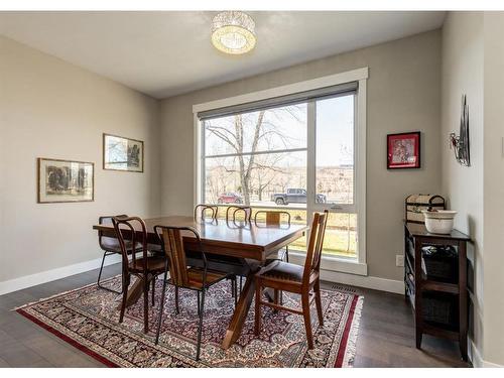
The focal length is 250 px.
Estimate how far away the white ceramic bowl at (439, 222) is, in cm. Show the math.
Endpoints: (423, 213), (457, 213)
Physical span ≈ 24.6 cm
Span in the image = 457 - 423 = 34 px
Depth = focal length · physical span / span in the image = 250 · 24.6 / 34 = 180.9 cm
